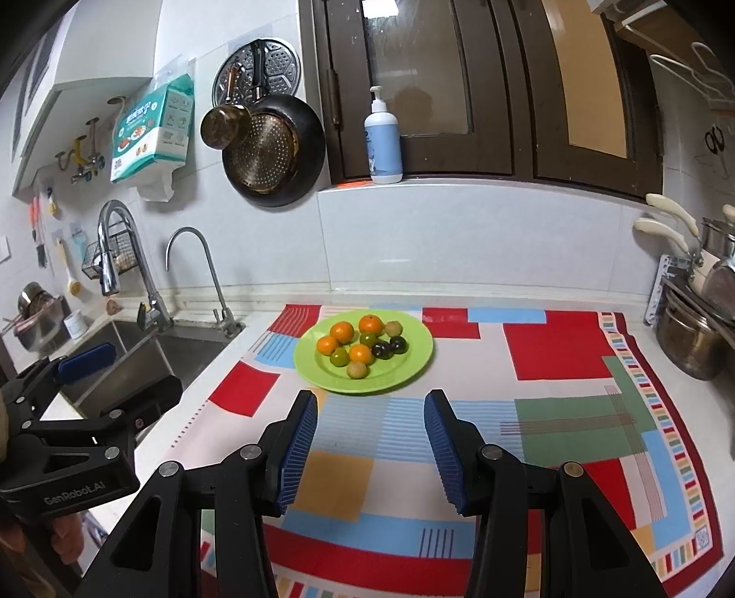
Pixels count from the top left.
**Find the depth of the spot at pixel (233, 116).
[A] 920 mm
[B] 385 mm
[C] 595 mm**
B

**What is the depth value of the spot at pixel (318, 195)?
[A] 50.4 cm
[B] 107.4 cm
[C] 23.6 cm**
A

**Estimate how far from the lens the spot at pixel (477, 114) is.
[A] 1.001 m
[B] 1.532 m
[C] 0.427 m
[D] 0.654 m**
C

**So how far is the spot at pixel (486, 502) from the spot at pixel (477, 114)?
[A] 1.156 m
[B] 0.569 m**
B

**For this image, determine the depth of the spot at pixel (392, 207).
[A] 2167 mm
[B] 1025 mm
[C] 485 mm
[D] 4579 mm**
C

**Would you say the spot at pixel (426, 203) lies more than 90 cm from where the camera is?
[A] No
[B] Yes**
A

